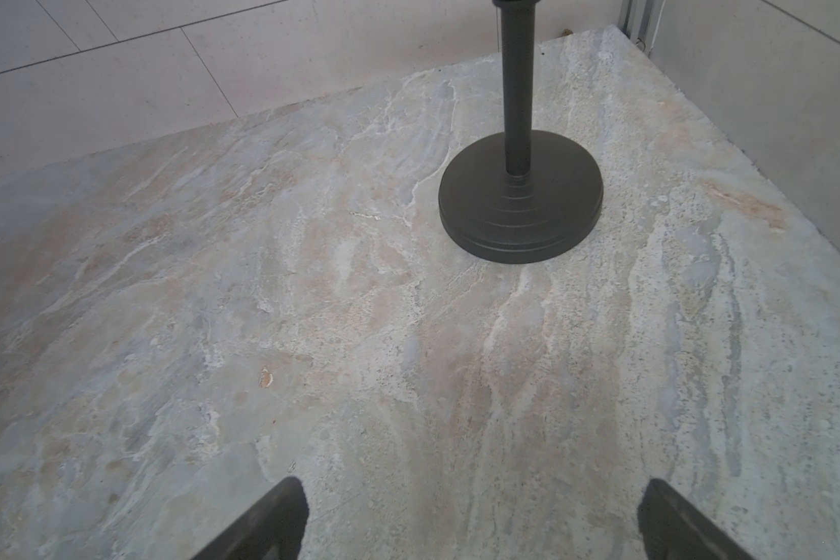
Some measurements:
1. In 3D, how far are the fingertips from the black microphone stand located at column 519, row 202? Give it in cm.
17.0 cm
